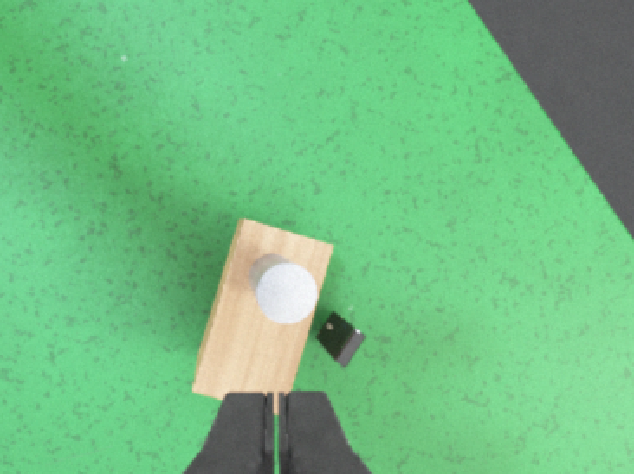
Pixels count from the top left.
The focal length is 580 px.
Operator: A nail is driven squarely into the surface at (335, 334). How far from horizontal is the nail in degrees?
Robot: 0°
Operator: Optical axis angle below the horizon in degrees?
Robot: 80°
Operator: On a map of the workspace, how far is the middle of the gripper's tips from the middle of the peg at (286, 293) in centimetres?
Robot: 2.1cm
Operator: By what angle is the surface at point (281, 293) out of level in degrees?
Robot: 0°
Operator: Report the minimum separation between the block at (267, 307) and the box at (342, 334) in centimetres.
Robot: 1.7cm
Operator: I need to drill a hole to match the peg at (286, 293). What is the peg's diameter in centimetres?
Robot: 1.9cm
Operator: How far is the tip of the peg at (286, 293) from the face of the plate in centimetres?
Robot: 5.1cm
